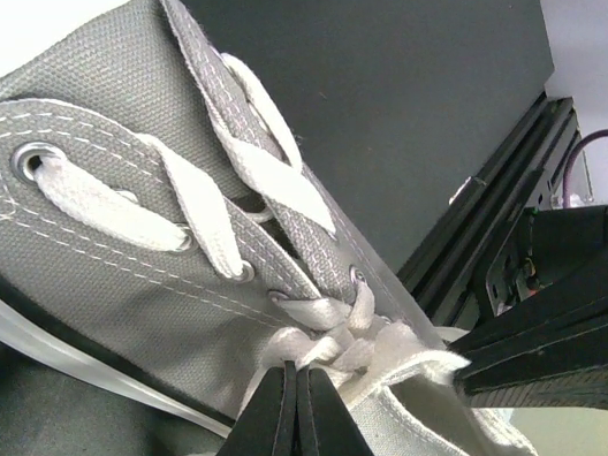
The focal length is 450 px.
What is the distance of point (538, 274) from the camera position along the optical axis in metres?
0.358

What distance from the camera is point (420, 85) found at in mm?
282

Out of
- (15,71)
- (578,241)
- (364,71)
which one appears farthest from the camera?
(578,241)

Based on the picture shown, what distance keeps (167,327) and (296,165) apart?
0.166 ft

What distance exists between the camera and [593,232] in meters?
0.331

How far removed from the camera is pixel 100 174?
0.288 feet

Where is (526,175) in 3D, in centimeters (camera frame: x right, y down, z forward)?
(19.9, -4.7, 40.9)

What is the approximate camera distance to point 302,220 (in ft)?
0.348

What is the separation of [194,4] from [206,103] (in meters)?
0.084

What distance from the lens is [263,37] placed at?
0.184 m

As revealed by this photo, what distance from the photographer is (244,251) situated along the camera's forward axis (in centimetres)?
10.4

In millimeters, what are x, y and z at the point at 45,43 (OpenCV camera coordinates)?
(-47, -33, 80)

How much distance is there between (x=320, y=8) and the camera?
214 millimetres

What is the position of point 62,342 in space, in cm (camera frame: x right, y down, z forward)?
(-5.3, 2.5, 9.6)

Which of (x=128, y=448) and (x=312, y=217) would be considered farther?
(x=128, y=448)

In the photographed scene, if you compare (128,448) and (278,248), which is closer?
(278,248)

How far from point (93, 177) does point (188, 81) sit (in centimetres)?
3.1

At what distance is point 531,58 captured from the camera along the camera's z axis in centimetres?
46.5

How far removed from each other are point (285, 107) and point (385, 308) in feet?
0.336

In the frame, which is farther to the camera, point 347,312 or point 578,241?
point 578,241

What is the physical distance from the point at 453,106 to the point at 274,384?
0.281 m

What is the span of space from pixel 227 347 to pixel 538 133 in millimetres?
470

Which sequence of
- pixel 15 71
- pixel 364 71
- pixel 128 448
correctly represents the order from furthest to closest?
1. pixel 364 71
2. pixel 128 448
3. pixel 15 71
